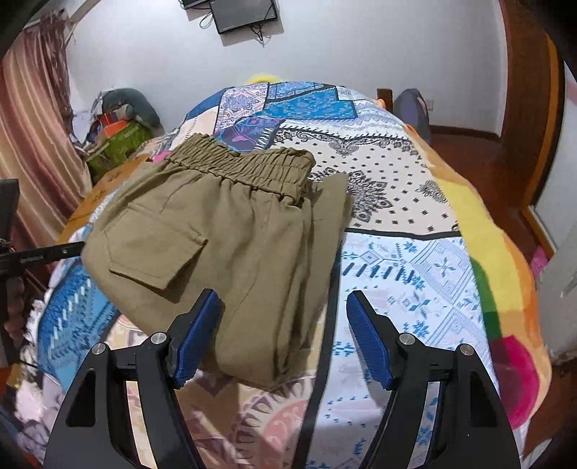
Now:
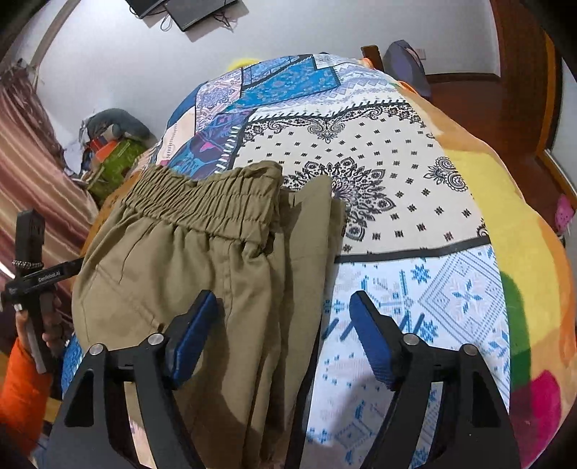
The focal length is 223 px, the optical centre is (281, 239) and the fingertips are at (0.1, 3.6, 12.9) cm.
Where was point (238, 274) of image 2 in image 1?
[277, 213]
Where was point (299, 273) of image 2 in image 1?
[320, 229]
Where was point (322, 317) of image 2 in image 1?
[341, 261]
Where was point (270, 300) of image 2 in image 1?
[301, 234]
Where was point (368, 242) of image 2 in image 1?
[372, 224]
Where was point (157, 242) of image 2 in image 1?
[206, 186]
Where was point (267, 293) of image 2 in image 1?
[300, 227]
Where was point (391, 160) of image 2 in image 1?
[392, 177]
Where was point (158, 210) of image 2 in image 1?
[204, 166]
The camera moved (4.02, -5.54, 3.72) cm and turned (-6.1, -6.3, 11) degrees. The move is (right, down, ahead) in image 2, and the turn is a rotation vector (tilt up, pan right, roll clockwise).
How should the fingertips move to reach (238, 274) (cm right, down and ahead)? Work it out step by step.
Match in image 1: (277, 213)
Lens distortion: small
Without the rotation = (277, 213) rotated by (6.1, 6.3, -11) degrees = (294, 187)
Shift in y = 187 − 274 = -87 px
Pixels from centre = 187 − 239 = -52 px
Depth = (focal length × move down − pixels from centre × move ahead) ÷ shift = (223 × (-5.54) − (-52) × 3.72) ÷ (-87) = (-1235.42 − (-193.44)) ÷ (-87) = -1041.98 ÷ (-87) = 12.0 cm
Right of the camera = (x − centre x) × depth ÷ focal length = (238 − 281) × 12.0 ÷ 223 = -2.3 cm
Down from the camera = (y − centre y) × depth ÷ focal length = (274 − 239) × 12.0 ÷ 223 = 1.9 cm
Offset = (right, down, depth) − fingertips = (-2.3, 1.9, 12.0) − (0.1, 3.6, 12.9) = (-2.4, -1.7, -0.9) cm
Is that point where the fingertips would close? no
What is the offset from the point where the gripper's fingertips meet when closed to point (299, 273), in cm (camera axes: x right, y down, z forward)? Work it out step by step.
Match in image 1: (320, 229)
Lens distortion: small
Without the rotation = (320, 229) rotated by (6.1, 6.3, -11) degrees = (341, 195)
Shift in y = 195 − 273 = -78 px
Pixels from centre = 195 − 239 = -44 px
Depth = (focal length × move down − pixels from centre × move ahead) ÷ shift = (223 × (-5.54) − (-44) × 3.72) ÷ (-78) = (-1235.42 − (-163.68)) ÷ (-78) = -1071.74 ÷ (-78) = 13.7 cm
Right of the camera = (x − centre x) × depth ÷ focal length = (299 − 281) × 13.7 ÷ 223 = 1.1 cm
Down from the camera = (y − centre y) × depth ÷ focal length = (273 − 239) × 13.7 ÷ 223 = 2.1 cm
Offset = (right, down, depth) − fingertips = (1.1, 2.1, 13.7) − (0.1, 3.6, 12.9) = (1.0, -1.5, 0.8) cm
Is that point where the fingertips would close? maybe
